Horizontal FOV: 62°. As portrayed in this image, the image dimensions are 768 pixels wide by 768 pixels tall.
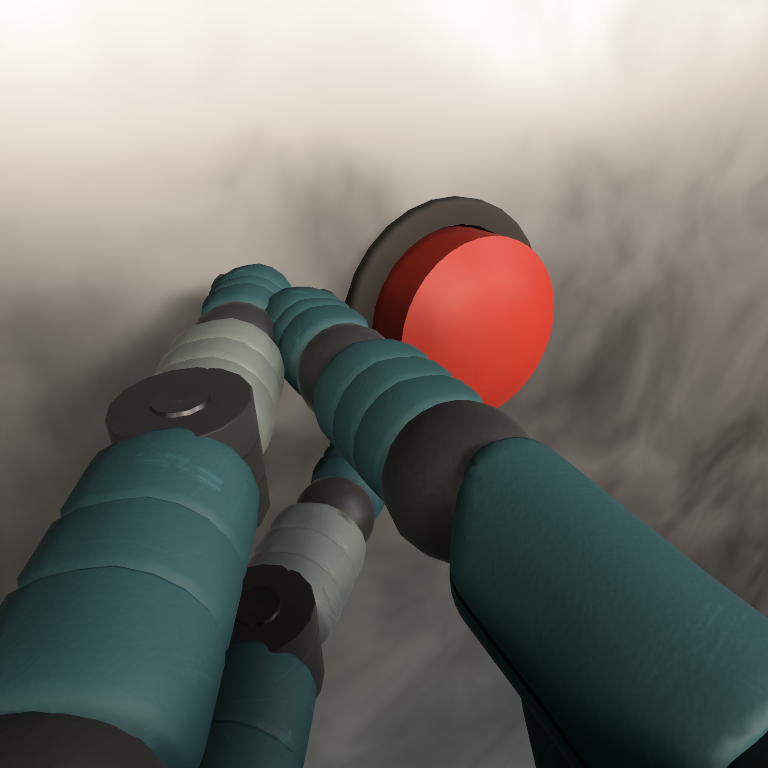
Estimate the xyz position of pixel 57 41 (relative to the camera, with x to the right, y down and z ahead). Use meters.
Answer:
(-0.062, -0.065, 0.120)

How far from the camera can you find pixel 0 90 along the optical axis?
119 mm

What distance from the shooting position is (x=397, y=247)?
169 mm

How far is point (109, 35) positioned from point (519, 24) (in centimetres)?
10.3

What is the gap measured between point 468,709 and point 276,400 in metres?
0.227

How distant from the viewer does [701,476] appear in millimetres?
298

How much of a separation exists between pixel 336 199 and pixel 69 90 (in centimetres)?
6.2

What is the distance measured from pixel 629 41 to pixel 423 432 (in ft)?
0.562

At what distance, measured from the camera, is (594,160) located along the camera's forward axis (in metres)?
0.197

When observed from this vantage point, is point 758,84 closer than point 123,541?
No

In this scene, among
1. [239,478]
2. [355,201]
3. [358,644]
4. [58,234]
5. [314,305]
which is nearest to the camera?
[239,478]

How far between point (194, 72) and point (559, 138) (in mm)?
106

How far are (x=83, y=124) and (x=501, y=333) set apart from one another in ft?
0.355

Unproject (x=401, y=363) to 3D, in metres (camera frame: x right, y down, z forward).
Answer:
(0.002, -0.003, 0.085)

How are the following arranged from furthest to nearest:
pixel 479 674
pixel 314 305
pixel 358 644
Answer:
pixel 479 674
pixel 358 644
pixel 314 305

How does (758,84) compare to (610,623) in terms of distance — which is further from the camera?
(758,84)

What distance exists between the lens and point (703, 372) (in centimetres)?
26.8

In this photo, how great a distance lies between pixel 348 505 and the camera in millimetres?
120

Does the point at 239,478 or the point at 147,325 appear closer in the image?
the point at 239,478

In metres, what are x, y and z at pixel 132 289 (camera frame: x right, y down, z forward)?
(-0.056, -0.021, 0.143)

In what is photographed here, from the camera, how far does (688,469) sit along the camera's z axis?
290 millimetres

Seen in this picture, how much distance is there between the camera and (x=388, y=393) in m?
0.080

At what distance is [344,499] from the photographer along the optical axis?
0.396ft
